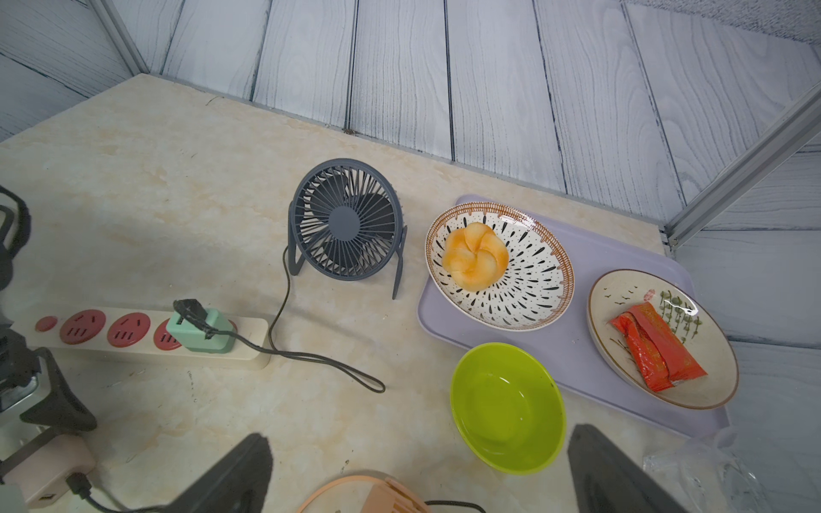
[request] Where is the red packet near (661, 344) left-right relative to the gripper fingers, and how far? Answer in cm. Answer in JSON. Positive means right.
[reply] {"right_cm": 30.1}
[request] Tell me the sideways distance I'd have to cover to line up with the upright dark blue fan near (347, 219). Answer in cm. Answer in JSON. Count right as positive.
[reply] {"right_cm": -6.9}
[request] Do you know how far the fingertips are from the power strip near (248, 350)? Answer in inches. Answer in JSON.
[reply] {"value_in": 10.4}
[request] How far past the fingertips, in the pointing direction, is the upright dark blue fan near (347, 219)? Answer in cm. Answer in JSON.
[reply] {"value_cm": 24.8}
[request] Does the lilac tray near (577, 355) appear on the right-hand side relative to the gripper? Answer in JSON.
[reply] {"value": true}
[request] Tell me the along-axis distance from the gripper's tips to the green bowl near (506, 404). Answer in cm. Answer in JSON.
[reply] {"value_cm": 15.5}
